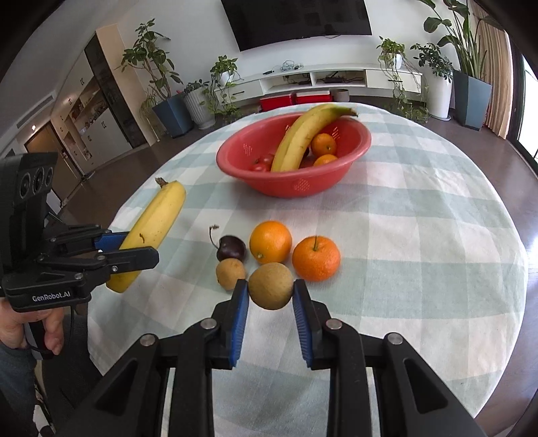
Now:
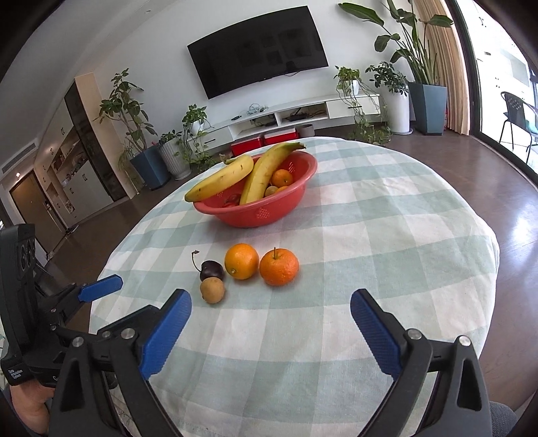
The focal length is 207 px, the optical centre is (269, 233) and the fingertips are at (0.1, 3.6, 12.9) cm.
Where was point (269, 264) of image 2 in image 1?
[306, 257]
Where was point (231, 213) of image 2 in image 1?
[263, 181]
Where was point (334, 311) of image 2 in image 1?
[371, 324]
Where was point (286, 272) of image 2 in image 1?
[326, 270]
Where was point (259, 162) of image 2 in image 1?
[300, 122]
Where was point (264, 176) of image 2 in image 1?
[305, 139]
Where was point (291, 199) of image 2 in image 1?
[338, 174]
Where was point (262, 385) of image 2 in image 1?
[277, 398]
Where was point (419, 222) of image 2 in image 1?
[471, 233]
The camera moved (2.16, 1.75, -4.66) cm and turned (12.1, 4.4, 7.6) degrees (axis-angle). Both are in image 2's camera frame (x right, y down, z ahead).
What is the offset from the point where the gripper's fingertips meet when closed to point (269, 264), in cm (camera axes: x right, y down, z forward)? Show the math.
Match in image 1: (306, 257)
Lens distortion: small
With the camera's turn undone = (306, 257) rotated by (-12.1, -4.4, -7.6) degrees = (297, 298)
Disparity in y = 298 − 264 = 34 px
Pixels from centre = 298 − 233 = 65 px
Depth = (focal length × move down − pixels from centre × move ahead) / disparity = (207 × 1.75 − 65 × (-4.66)) / 34 = (362.25 − (-302.9)) / 34 = 665.15 / 34 = 19.6 cm
Right of the camera = (x − centre x) × depth / focal length = (269 − 269) × 19.6 / 207 = 0.0 cm
Down from the camera = (y − centre y) × depth / focal length = (264 − 233) × 19.6 / 207 = 2.9 cm
Offset = (right, down, depth) − fingertips = (0.0, 2.9, 19.6) − (0.1, 3.6, 12.9) = (-0.1, -0.7, 6.7) cm
If I closed now, would that point be between the fingertips? no
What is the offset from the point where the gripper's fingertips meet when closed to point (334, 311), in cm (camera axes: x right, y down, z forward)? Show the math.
Match in image 1: (371, 324)
Lens distortion: too large to triangulate
Depth by eye ≈ 17.0 cm
Right of the camera ≈ 5.8 cm
Down from the camera ≈ 7.0 cm
Offset = (right, down, depth) − fingertips = (5.8, 7.0, 17.0) − (0.1, 3.6, 12.9) = (5.7, 3.4, 4.1) cm
If I closed now, would that point be between the fingertips? no
